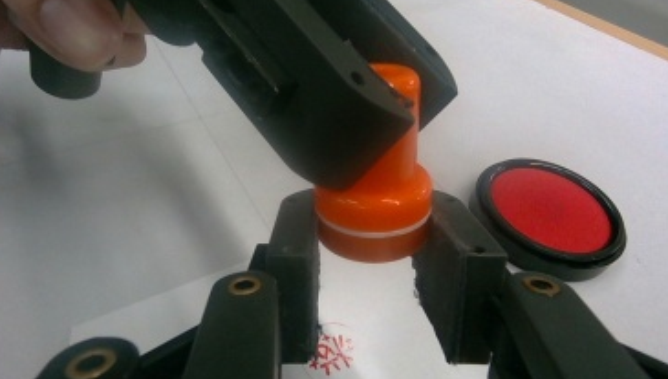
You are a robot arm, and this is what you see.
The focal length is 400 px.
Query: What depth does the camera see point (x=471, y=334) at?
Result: Close to 7.3 cm.
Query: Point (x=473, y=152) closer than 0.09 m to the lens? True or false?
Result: false
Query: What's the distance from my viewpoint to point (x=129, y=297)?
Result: About 15.1 cm from the camera.
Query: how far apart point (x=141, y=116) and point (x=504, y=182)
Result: Straight line: 20.2 cm.
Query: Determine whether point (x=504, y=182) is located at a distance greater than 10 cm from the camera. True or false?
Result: true
